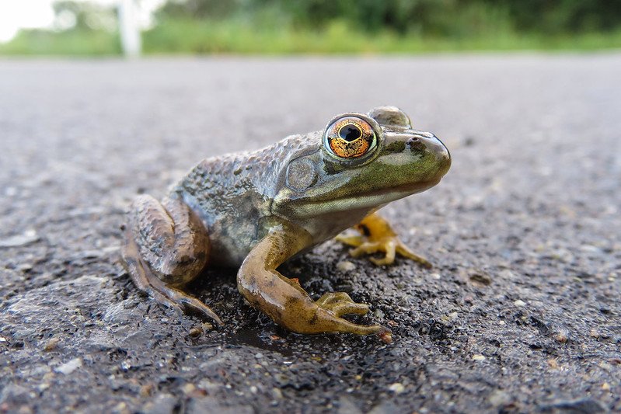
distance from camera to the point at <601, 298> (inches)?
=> 5.6 in
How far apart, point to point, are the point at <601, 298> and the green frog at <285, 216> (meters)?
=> 0.071 m
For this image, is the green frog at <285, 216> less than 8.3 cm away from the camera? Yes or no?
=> no
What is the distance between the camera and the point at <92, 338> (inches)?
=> 5.0 in
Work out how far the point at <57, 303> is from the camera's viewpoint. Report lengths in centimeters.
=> 13.8 cm
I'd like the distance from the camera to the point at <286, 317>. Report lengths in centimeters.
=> 13.0 cm
